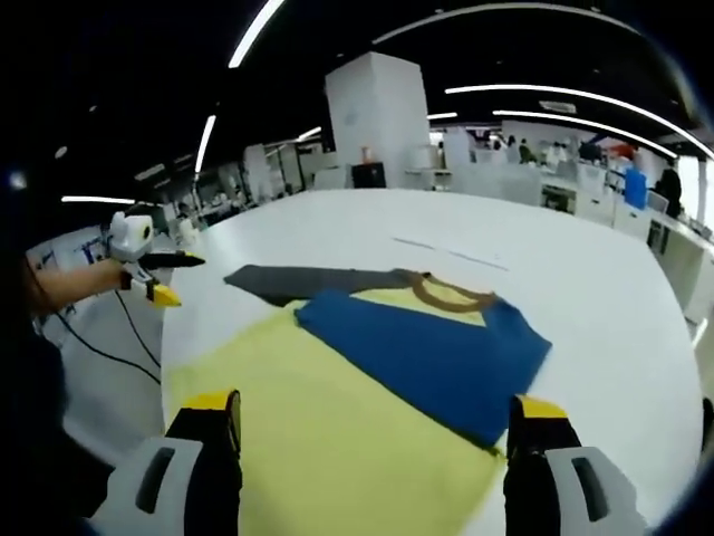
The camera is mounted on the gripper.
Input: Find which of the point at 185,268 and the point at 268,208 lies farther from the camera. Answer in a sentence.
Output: Of the point at 185,268 and the point at 268,208, the one farther from the camera is the point at 268,208.
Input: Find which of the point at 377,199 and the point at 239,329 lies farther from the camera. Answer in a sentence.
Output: Of the point at 377,199 and the point at 239,329, the one farther from the camera is the point at 377,199.
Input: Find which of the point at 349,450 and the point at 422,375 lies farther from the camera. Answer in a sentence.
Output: Of the point at 349,450 and the point at 422,375, the one farther from the camera is the point at 422,375.
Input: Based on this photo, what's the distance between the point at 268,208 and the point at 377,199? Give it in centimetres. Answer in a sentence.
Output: The distance of the point at 268,208 from the point at 377,199 is about 84.5 centimeters.
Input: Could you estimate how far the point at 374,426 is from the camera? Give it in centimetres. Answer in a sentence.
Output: Seen from the camera, the point at 374,426 lies at a depth of 19.0 centimeters.
